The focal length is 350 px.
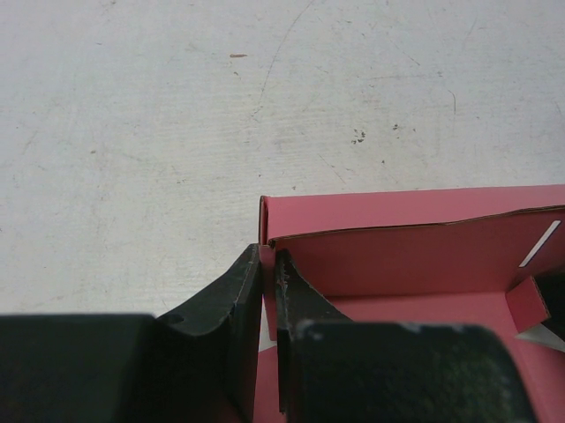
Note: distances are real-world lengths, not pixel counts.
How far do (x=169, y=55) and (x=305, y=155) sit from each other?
0.134m

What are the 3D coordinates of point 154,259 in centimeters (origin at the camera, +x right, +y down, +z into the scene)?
(-7.3, 2.5, 19.9)

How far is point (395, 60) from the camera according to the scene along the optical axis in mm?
250

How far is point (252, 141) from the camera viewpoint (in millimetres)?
228

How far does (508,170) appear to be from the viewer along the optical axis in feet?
0.698

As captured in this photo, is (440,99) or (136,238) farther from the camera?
(440,99)

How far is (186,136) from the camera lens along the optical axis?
0.758 ft

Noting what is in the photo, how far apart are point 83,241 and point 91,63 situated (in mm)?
143

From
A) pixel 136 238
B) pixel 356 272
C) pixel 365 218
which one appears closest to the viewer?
pixel 365 218

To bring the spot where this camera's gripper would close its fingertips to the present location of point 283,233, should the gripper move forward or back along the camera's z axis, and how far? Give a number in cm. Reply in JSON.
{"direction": "back", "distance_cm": 2.9}

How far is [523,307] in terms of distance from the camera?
168 millimetres

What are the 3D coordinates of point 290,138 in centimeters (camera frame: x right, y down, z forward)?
(0.7, -5.0, 22.7)

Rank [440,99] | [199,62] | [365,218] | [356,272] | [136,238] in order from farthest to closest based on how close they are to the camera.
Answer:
[199,62] > [440,99] > [136,238] > [356,272] > [365,218]

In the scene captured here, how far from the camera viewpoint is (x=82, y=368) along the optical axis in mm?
30

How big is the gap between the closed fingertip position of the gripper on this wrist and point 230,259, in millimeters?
54

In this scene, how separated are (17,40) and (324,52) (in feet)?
0.791

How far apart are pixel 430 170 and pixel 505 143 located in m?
0.055

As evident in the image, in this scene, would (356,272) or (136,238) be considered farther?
(136,238)

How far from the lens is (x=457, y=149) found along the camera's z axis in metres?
0.220

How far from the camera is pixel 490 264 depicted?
0.150 meters

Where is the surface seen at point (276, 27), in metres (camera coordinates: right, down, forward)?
(-0.003, -0.145, 0.266)

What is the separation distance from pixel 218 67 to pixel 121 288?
0.547 ft

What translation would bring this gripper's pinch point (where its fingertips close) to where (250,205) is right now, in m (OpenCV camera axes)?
(-0.013, -0.023, 0.061)

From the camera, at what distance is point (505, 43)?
252 mm

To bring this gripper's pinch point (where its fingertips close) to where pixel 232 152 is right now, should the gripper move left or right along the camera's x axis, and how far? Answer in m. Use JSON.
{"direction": "left", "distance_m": 0.026}

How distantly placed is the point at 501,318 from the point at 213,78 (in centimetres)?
23.3

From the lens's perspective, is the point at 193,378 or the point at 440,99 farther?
the point at 440,99
